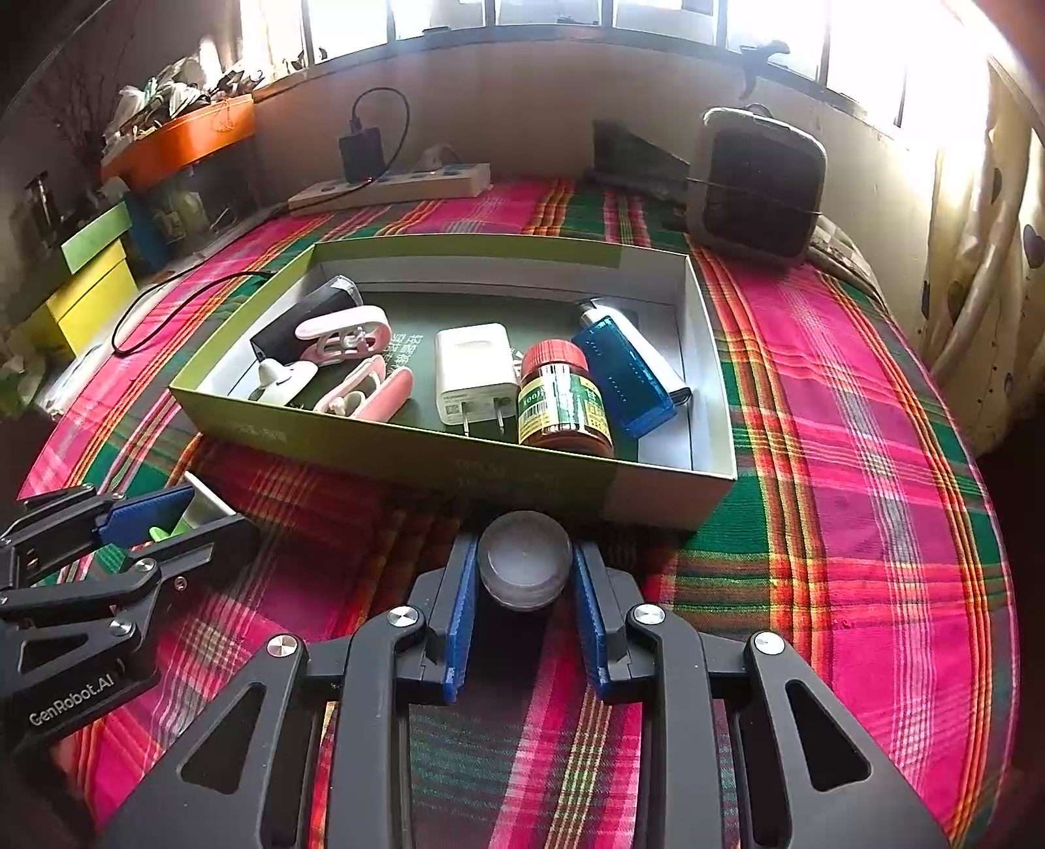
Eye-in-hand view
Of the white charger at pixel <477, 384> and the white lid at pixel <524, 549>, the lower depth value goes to the white lid.
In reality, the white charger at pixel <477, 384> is three centimetres wide.
